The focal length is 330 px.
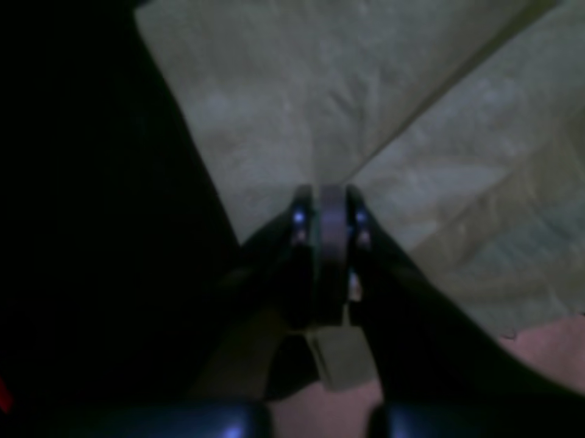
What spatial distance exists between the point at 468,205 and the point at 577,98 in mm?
56

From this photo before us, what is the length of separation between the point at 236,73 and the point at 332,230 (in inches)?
2.98

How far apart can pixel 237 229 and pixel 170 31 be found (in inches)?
3.15

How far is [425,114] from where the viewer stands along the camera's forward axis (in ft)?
0.401

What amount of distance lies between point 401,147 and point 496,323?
84mm

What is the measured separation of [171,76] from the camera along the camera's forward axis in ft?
0.443

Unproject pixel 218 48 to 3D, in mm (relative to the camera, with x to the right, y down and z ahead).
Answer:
(-28, -64, 129)

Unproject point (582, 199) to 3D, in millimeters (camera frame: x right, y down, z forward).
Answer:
(116, -8, 120)

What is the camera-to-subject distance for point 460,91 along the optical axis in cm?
11.8

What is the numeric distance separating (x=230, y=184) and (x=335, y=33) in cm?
7.0

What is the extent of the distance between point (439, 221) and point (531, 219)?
0.037 meters

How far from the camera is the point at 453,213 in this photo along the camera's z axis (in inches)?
4.98

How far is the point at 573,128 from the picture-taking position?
0.121 m

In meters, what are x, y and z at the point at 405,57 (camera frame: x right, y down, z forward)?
(0.042, -0.059, 0.118)

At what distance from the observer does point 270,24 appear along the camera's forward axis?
124mm

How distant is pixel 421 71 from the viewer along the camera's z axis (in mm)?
120

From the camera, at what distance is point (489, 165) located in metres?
0.122

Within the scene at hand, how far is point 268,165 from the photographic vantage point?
13.6 centimetres
